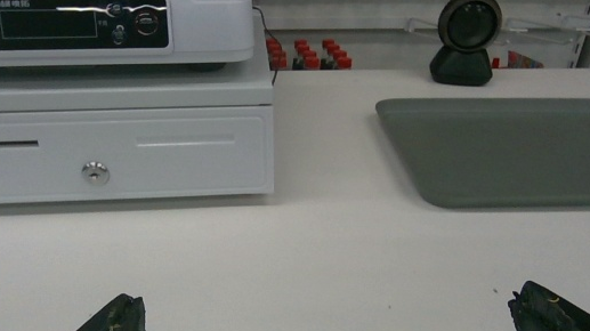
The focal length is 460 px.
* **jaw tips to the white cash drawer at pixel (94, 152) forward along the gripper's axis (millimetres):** 268
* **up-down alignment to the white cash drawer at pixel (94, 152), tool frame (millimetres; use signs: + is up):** -87
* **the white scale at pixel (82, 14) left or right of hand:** left
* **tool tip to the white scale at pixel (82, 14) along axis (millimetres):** 276
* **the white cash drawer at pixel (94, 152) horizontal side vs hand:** left
